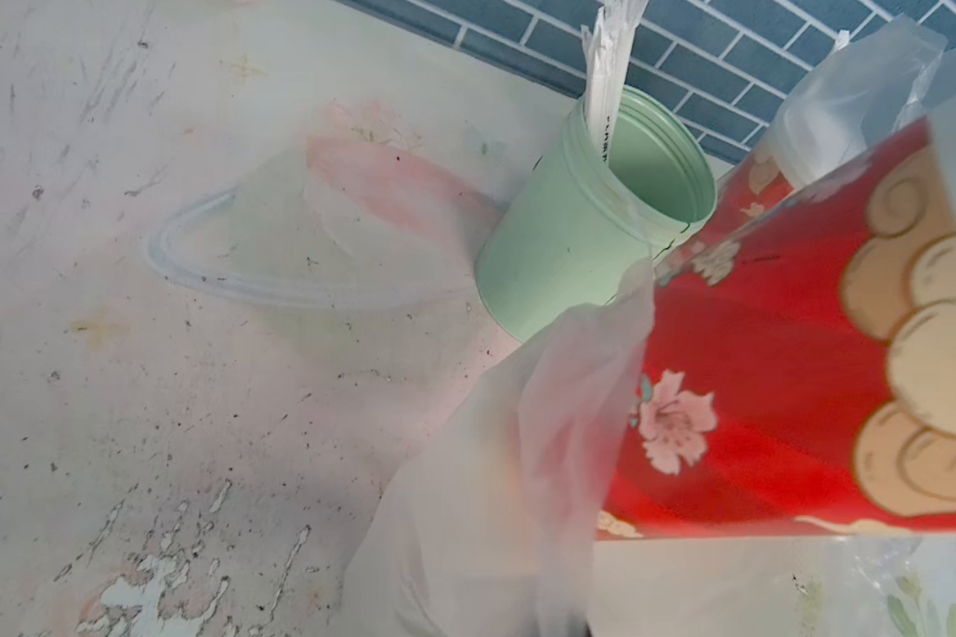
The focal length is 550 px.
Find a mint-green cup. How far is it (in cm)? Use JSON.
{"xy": [592, 218], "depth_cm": 32.4}
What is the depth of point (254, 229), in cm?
35.5
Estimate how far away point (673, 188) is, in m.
0.362
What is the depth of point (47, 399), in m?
0.264
